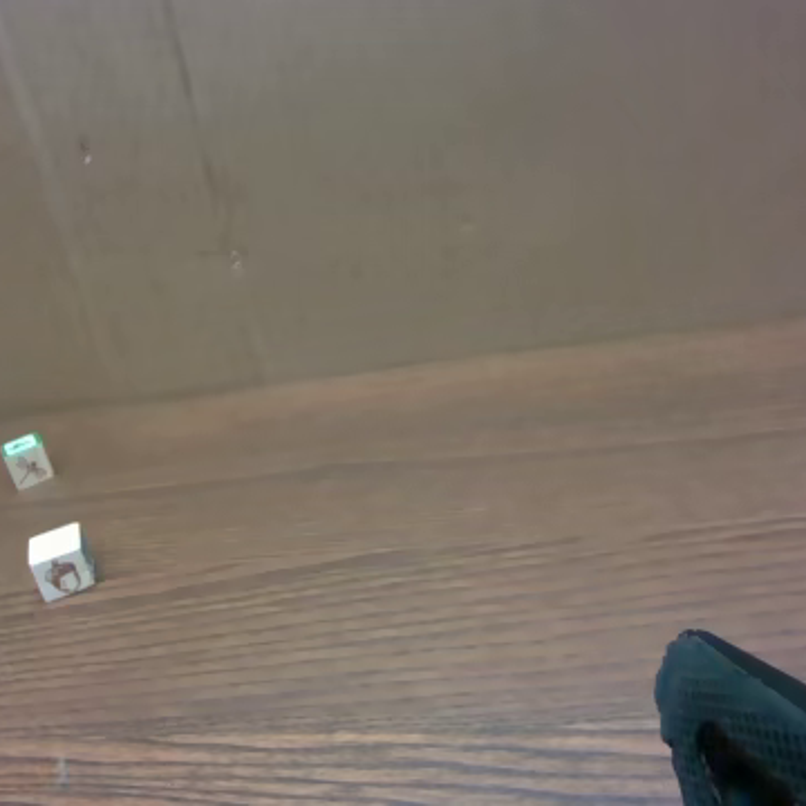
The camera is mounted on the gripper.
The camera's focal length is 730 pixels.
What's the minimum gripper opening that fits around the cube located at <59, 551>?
~3.3 cm
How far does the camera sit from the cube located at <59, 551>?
~41.9 cm
